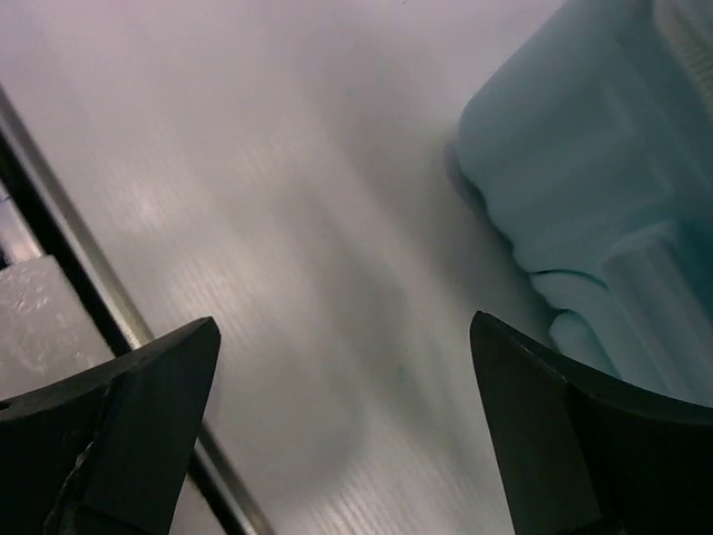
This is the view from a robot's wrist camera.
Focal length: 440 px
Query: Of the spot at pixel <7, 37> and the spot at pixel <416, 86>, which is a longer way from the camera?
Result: the spot at pixel <416, 86>
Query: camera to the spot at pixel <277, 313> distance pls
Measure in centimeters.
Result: 16.6 cm
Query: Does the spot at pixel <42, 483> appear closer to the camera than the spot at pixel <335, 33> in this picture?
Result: yes
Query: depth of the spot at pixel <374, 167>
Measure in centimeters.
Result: 20.5 cm
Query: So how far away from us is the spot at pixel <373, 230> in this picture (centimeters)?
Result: 19.5 cm
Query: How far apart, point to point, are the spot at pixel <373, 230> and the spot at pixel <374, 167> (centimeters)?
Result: 3.2 cm
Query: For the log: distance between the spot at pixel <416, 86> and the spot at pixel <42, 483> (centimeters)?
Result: 22.5 cm
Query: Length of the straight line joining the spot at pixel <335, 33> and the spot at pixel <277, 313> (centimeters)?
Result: 14.6 cm
